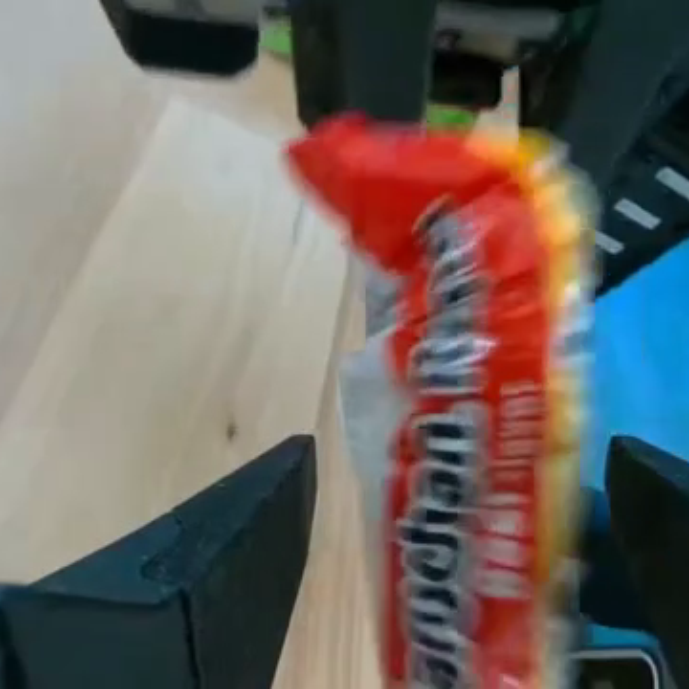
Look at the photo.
Is the red-and-yellow Maruchan packet at (x=462, y=209) less than 8cm from the gripper's fingertips? Yes
